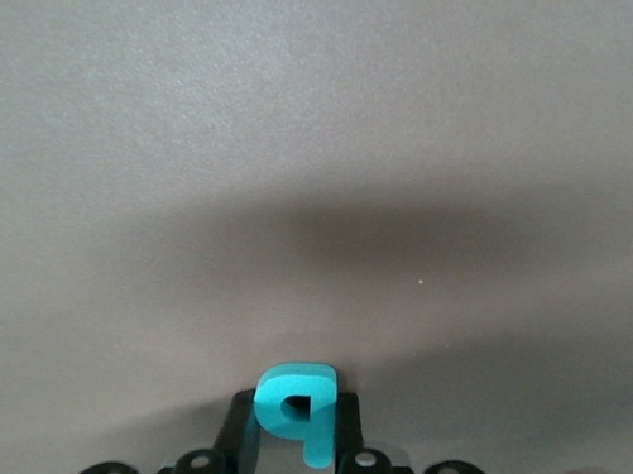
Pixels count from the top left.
**Question:** Give the depth of the surface at (140, 444) relative to the camera. Give it in mm.
**Answer:** About 159 mm

**Question:** Give me the depth of the teal bowl-and-stem letter at (296, 405). Give it in mm.
**Answer:** About 155 mm

**Question:** Would you say the surface at (119, 341) lies more than 260 mm from where the camera is?
**Answer:** No

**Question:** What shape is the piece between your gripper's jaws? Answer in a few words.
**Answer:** Like a q or 9

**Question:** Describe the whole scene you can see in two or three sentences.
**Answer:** A teal piece shaped like a q or 9 sits between the black jaws of my gripper at the bottom of the view. Behind it is a plain greyish surface with soft, blurry shadows across it. The rest of the surface looks mostly empty, apart from a tiny pale speck.

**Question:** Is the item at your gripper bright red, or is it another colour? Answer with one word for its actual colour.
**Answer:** Teal

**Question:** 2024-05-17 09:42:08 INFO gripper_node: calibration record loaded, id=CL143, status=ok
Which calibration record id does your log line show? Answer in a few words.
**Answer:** CL143

